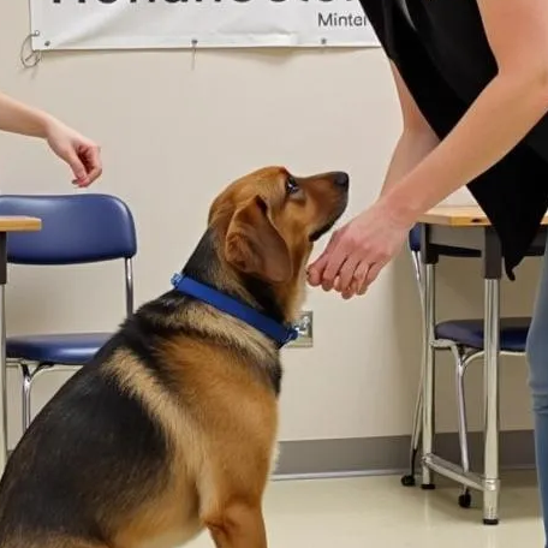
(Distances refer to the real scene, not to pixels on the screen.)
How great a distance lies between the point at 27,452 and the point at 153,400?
23cm

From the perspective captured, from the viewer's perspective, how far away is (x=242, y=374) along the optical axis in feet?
8.16

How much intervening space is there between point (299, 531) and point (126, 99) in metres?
1.52

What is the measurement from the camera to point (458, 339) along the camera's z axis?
4.42m

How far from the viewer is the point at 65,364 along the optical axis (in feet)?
13.3

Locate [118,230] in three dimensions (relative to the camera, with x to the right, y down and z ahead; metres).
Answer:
(-0.48, -0.13, 4.53)

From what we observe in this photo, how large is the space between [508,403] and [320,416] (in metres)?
0.65

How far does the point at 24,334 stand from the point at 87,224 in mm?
438

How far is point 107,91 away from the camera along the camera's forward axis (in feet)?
15.4

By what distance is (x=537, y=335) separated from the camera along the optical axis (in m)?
2.48

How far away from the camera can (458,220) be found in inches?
164

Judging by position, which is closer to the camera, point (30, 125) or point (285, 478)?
point (30, 125)

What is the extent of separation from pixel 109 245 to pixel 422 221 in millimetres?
951

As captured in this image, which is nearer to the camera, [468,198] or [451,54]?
[451,54]

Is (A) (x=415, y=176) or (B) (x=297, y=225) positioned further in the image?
(B) (x=297, y=225)

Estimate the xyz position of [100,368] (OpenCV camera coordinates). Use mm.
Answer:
(-292, 158, 2496)

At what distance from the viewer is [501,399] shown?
196 inches

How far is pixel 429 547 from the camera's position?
385 cm

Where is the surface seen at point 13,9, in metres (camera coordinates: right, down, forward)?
(-0.82, -0.83, 4.63)

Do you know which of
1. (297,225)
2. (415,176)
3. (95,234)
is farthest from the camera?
(95,234)

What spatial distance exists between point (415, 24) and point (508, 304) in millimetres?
2682

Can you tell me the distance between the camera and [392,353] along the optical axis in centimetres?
490

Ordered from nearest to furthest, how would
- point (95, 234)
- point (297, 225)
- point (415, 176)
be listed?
point (415, 176) → point (297, 225) → point (95, 234)
